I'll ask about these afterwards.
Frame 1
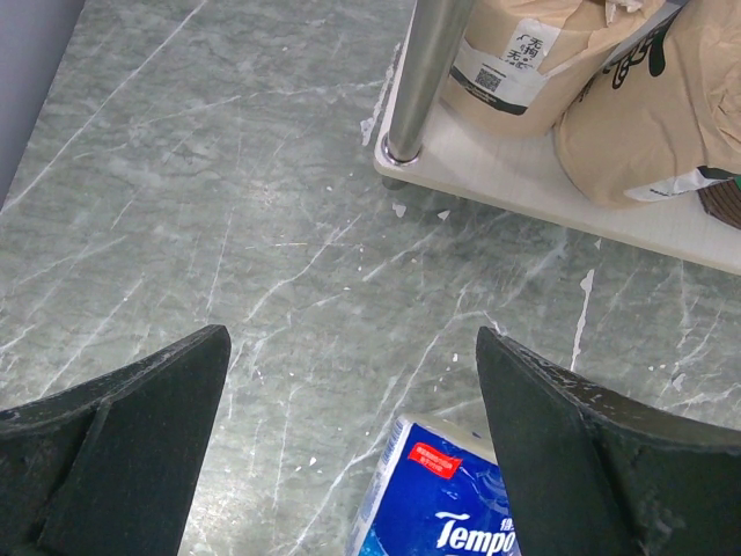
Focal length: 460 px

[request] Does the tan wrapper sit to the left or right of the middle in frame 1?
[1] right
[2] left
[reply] 1
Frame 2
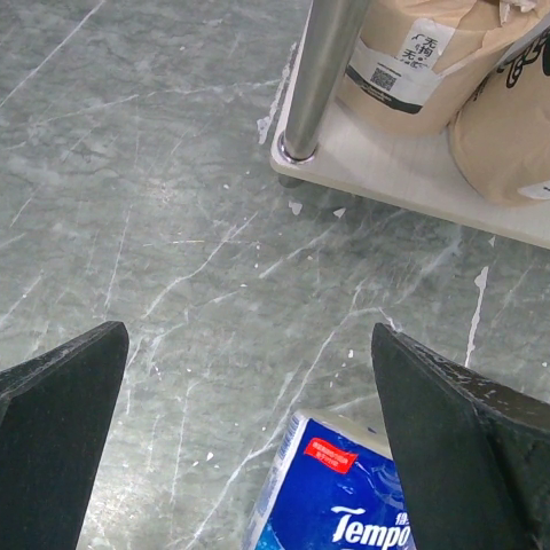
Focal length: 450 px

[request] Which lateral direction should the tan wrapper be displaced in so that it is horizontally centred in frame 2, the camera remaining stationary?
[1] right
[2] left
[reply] 2
